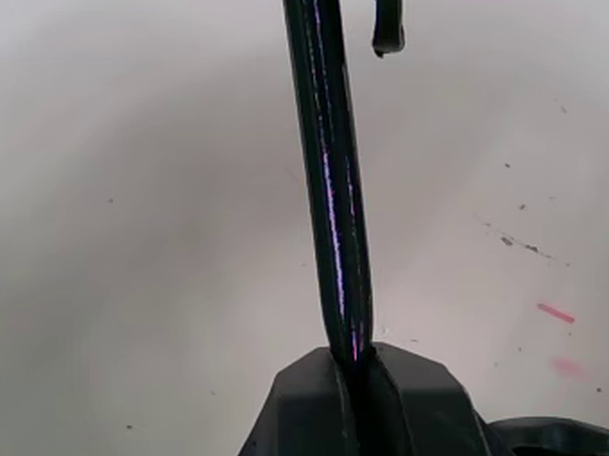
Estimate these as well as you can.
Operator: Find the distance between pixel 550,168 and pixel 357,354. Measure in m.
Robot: 0.20 m.
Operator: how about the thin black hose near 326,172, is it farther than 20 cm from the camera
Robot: Nope.
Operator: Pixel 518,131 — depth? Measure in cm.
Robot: 29 cm.
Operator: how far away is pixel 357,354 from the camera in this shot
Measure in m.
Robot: 0.09 m.
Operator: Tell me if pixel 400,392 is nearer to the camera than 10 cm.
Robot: Yep.
